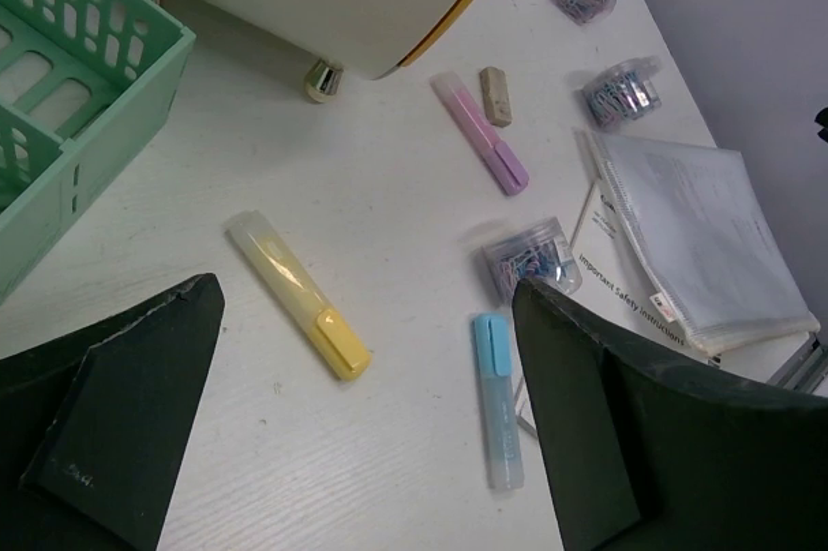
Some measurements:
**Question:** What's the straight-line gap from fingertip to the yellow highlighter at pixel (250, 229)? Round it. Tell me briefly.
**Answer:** approx 19 centimetres

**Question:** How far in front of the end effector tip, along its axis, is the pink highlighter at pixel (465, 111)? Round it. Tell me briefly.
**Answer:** 28 centimetres or so.

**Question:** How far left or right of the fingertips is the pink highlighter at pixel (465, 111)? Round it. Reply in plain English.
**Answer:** Roughly 7 centimetres to the right for the pink highlighter at pixel (465, 111).

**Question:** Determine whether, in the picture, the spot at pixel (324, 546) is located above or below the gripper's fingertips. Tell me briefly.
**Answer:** In the picture, the spot at pixel (324, 546) is below the gripper's fingertips.

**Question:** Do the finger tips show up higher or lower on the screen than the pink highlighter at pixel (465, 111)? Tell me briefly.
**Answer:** The finger tips are lower in the image.

